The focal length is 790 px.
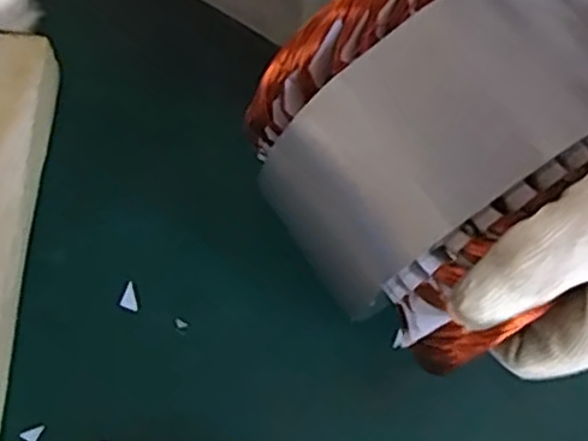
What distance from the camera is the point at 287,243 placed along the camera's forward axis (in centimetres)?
41.3

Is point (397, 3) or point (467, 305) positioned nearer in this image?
point (467, 305)

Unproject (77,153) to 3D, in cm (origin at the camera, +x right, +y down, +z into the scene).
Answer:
(-11.4, -3.6, 41.0)

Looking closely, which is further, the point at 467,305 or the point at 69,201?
the point at 69,201

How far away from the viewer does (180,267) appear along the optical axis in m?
0.403

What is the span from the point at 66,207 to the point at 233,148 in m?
0.093

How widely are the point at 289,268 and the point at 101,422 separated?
12.1 centimetres

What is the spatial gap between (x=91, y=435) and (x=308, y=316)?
4.80 inches

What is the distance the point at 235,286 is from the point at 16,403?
12.0 cm

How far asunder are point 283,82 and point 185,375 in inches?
6.13

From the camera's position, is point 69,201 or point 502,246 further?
point 69,201

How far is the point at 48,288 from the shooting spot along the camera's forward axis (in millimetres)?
386

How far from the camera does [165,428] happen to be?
37.7cm

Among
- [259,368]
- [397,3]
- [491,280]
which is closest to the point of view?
[491,280]

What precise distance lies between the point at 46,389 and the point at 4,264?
0.065 metres

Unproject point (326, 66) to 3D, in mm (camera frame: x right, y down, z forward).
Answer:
(12, -61, 313)

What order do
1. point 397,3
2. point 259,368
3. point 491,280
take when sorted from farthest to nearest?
point 259,368
point 397,3
point 491,280

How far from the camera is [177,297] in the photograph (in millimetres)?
398

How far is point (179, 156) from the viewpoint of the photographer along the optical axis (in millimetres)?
420

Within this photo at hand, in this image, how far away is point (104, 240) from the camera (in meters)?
0.399

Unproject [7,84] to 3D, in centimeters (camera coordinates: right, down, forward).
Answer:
(-14.3, -6.8, 38.6)

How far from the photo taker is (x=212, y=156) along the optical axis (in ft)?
1.380

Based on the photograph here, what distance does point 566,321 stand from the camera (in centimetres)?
28.0
